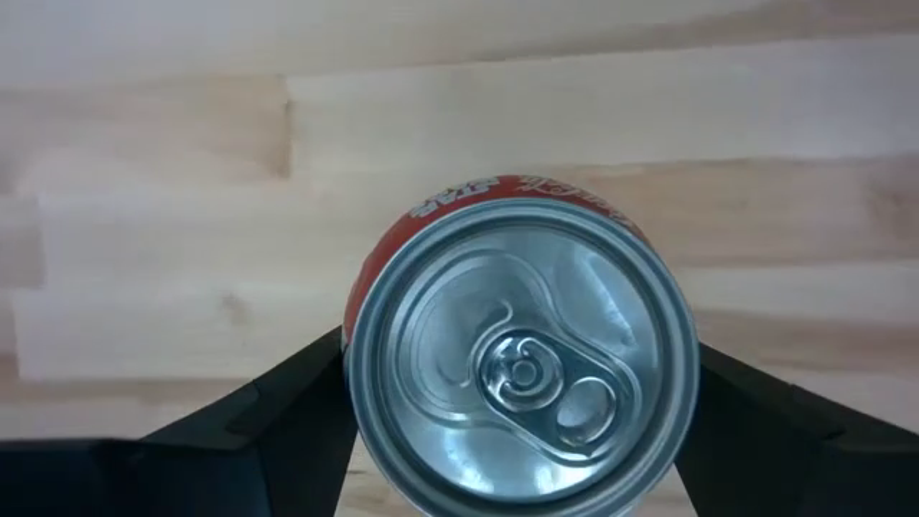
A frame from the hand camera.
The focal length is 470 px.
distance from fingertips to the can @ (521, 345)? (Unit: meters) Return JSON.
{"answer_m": 0.033}
